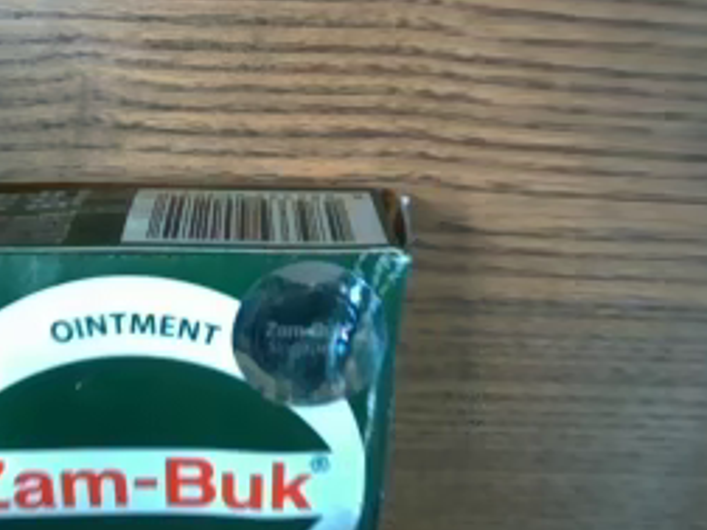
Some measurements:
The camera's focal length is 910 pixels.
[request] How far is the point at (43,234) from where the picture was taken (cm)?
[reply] about 10.4 centimetres
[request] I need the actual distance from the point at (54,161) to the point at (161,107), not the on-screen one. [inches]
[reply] about 0.6 inches
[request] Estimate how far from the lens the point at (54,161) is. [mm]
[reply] about 122 millimetres
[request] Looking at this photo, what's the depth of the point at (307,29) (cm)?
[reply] about 11.8 centimetres
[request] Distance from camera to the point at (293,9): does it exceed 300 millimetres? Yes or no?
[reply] no
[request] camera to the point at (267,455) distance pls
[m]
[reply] about 0.110 metres
